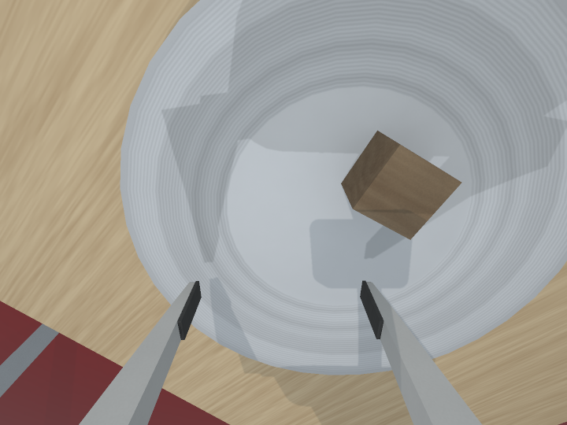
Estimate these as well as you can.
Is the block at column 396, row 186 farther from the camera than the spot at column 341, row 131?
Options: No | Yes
No

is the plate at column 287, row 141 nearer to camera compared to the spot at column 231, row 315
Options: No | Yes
Yes

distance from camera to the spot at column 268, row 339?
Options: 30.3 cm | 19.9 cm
19.9 cm

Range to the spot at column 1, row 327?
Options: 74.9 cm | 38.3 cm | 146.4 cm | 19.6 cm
146.4 cm

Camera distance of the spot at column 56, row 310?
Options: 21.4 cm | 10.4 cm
21.4 cm

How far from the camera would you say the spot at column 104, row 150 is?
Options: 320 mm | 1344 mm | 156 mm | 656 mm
156 mm

